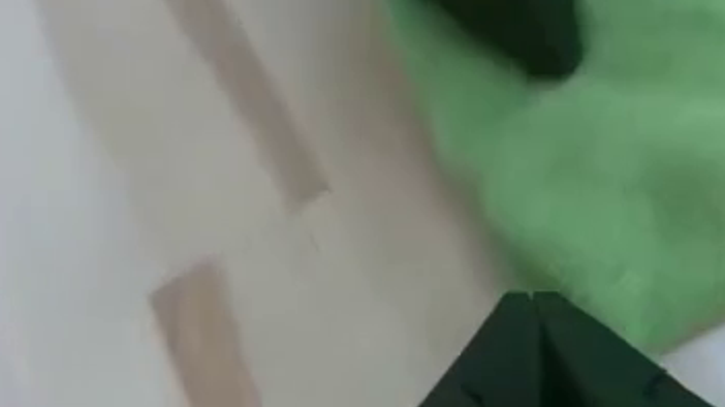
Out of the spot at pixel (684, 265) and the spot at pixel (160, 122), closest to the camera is the spot at pixel (684, 265).
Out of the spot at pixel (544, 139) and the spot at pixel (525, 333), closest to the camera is the spot at pixel (525, 333).
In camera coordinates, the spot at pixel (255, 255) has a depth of 15 centimetres.
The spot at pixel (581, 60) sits 14 centimetres from the camera.
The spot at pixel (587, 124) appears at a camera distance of 13 centimetres.
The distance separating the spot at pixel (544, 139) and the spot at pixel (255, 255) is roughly 7 centimetres.
